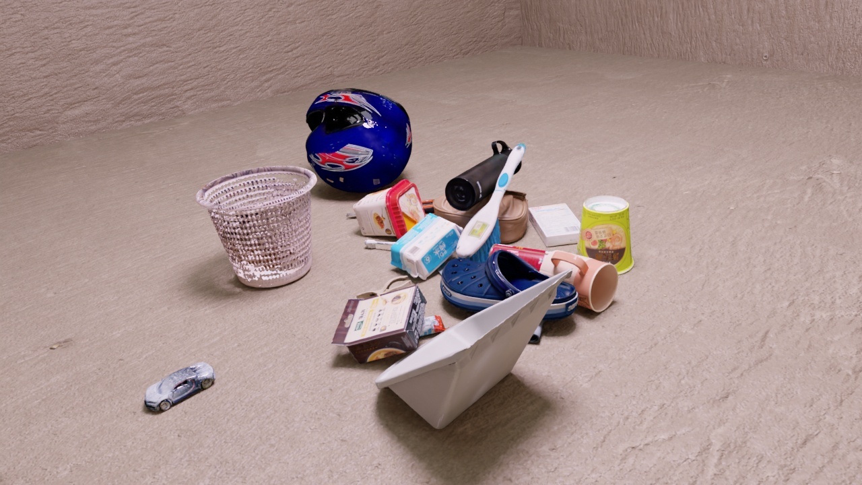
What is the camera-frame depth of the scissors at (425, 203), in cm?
149.3
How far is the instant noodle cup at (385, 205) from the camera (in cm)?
137.0
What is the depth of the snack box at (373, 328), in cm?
97.1
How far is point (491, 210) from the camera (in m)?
1.181
